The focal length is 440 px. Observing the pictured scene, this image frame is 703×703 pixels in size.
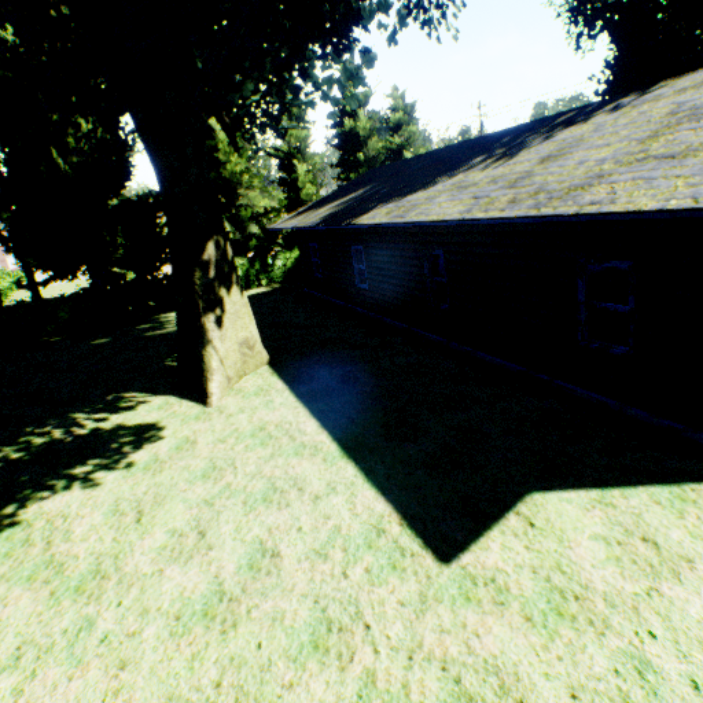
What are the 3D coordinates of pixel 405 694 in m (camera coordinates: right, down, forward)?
(0.47, 2.97, 4.01)

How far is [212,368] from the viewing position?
431 inches

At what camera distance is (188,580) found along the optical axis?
18.5 feet

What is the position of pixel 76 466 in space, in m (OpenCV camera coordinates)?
(-5.41, 2.22, 8.84)

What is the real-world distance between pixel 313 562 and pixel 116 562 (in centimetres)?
276

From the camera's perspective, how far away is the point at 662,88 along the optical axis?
9.49 metres

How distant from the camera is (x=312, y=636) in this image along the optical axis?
15.3ft

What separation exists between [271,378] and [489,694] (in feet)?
29.3

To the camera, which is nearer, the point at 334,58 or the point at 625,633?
the point at 625,633

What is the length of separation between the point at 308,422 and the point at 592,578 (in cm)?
565

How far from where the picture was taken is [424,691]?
401 centimetres

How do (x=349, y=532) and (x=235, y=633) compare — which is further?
(x=349, y=532)

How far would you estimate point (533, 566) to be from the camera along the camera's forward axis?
503 cm

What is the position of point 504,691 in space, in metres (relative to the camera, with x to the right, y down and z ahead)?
(1.30, 2.88, 3.90)

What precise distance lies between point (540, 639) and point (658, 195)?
5.06 m

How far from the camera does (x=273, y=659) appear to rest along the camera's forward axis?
4492 millimetres

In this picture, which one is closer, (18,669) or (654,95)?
(18,669)

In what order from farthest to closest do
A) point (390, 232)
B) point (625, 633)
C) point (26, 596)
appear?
point (390, 232), point (26, 596), point (625, 633)

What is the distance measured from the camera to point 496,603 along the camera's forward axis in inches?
184

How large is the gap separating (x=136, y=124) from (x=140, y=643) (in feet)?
34.2

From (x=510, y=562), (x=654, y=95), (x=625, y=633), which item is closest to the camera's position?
(x=625, y=633)

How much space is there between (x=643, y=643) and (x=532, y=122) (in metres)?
13.8

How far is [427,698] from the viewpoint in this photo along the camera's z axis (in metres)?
3.95
